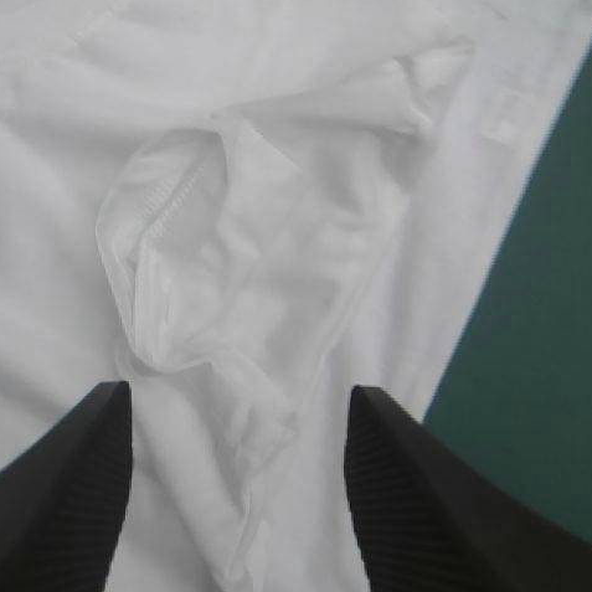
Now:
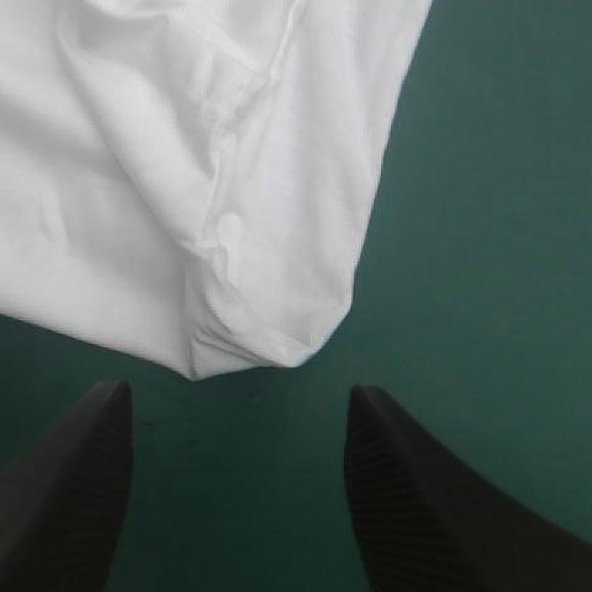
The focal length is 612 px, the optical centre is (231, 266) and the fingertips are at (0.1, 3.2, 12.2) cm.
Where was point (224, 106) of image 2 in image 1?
[256, 456]
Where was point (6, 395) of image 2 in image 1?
out of view
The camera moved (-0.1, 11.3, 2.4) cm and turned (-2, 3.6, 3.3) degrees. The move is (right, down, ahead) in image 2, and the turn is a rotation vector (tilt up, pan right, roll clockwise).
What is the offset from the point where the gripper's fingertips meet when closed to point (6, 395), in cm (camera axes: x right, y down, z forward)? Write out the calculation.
Match in image 1: out of view, so can't triangulate
Estimated depth: about 24.4 cm
Right of the camera = (x - centre x) * depth / focal length = (6 - 231) * 24.4 / 612 = -9.0 cm
Down from the camera = (y - centre y) * depth / focal length = (395 - 266) * 24.4 / 612 = 5.1 cm
From the fingertips = (right, down, depth) - fingertips = (-9.0, 5.1, 24.4) - (0.1, 3.2, 12.2) = (-9.1, 1.9, 12.2) cm
Would the fingertips close on that exact spot? no
